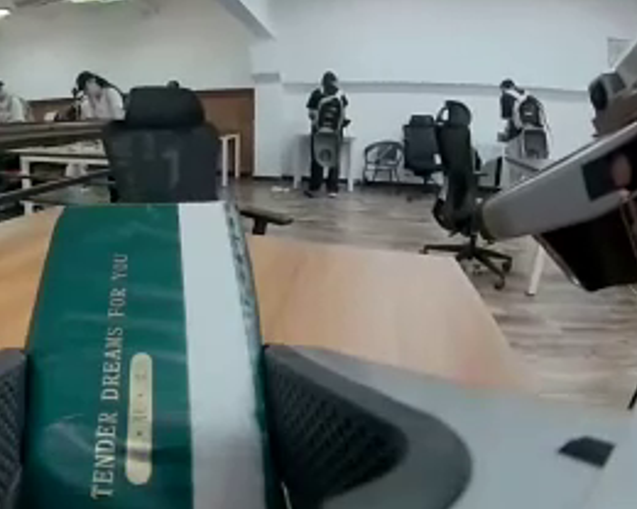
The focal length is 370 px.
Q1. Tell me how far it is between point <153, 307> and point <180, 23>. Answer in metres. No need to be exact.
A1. 5.8

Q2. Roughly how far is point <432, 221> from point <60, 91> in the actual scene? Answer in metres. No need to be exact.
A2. 5.5

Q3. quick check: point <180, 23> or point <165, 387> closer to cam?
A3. point <165, 387>

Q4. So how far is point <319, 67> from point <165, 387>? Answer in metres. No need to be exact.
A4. 5.4

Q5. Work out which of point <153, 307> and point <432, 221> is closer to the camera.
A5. point <153, 307>

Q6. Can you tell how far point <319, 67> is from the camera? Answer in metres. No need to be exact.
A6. 4.8

